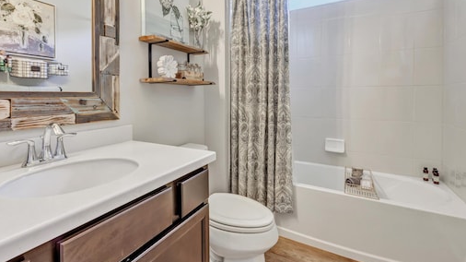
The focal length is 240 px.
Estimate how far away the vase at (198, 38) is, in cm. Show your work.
Opposite edges: (199, 27), (199, 48)
Actual size: about 16.8 cm
Apparent size = 48 - 27 = 21 px
Depth = focal length * actual size / apparent size = 240 * 16.8 / 21 = 192.0 cm
